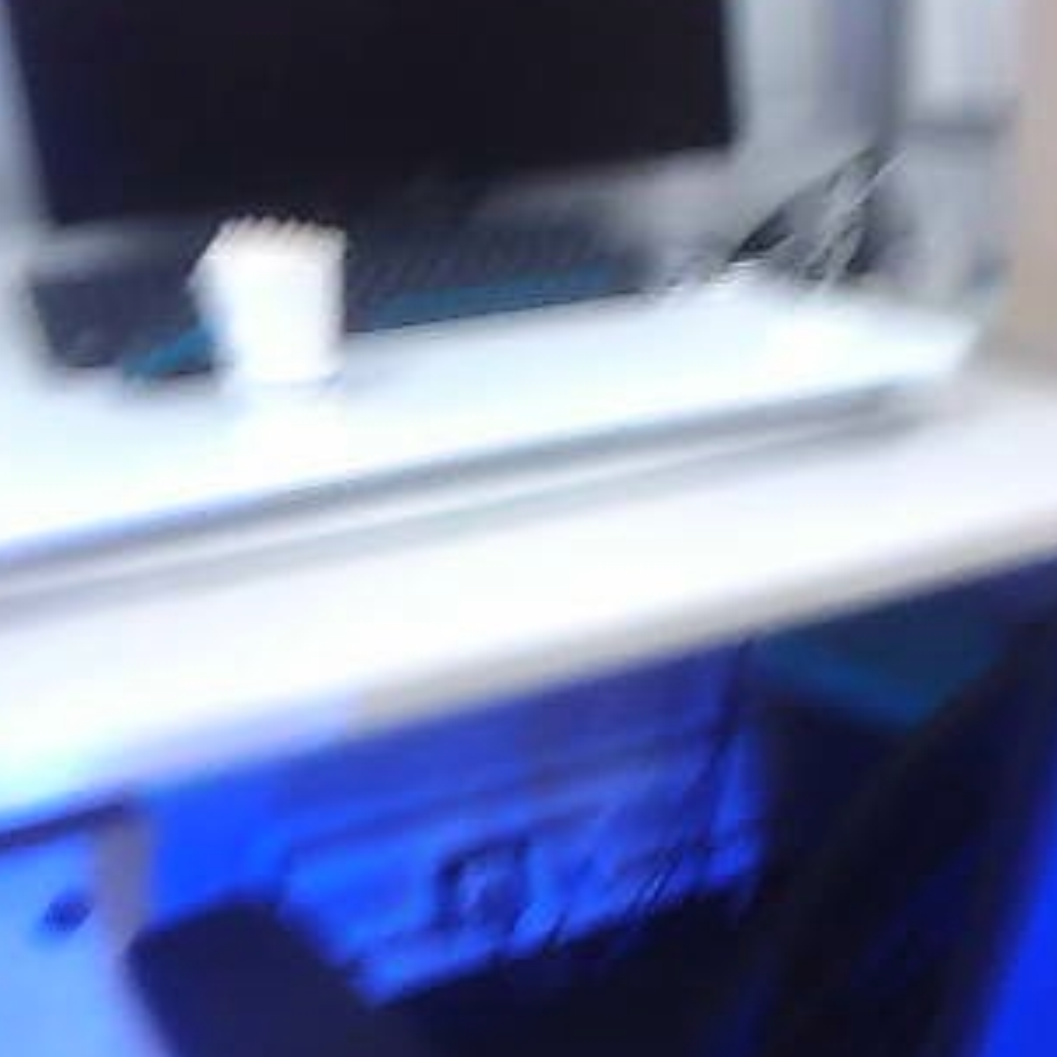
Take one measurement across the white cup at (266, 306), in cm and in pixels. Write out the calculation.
True size ≈ 8.2 cm
Edges: (201, 306), (344, 306)
Size in the image = 344 − 201 = 143 px
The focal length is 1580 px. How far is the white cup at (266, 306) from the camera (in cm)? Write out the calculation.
Distance from the camera = focal length × true size ÷ size in the image = 1580 × 8.2 ÷ 143 = 90.6 cm
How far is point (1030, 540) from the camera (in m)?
0.816
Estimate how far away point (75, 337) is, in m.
1.039
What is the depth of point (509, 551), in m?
0.800
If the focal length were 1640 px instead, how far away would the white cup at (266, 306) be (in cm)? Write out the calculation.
Distance from the camera = focal length × true size ÷ size in the image = 1640 × 8.2 ÷ 143 = 94.0 cm
